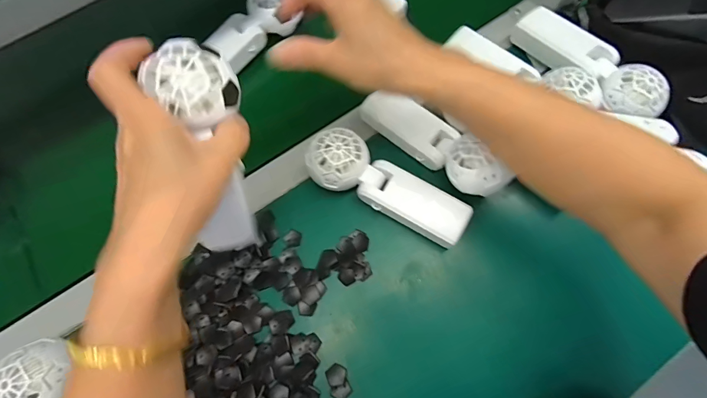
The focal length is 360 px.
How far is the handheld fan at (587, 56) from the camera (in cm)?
38.2
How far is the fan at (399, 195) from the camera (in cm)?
35.5
